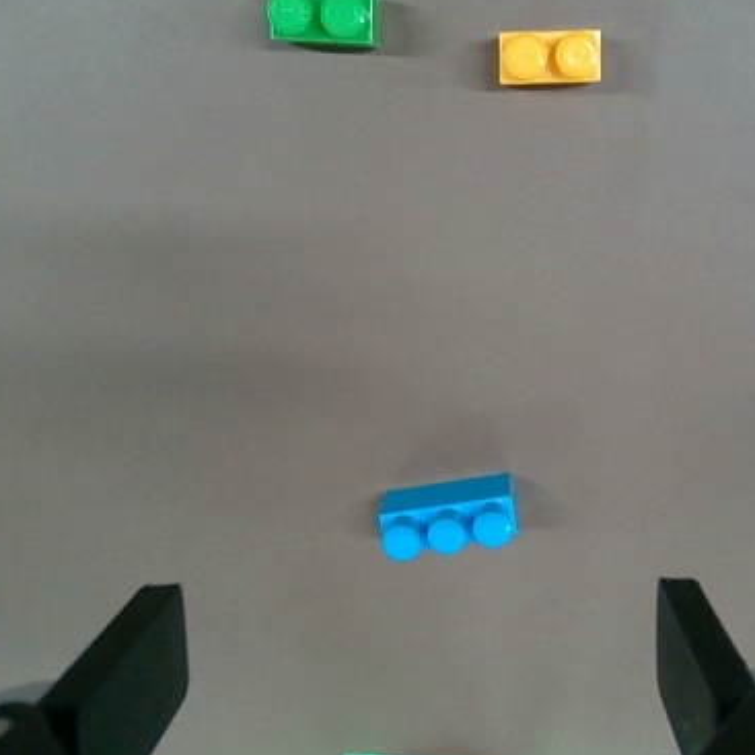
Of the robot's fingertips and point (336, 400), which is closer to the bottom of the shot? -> the robot's fingertips
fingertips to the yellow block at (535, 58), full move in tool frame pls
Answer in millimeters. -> 46 millimeters right, 175 millimeters up, 328 millimeters forward
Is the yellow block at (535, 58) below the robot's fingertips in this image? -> no
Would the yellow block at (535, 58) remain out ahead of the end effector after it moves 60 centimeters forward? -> no
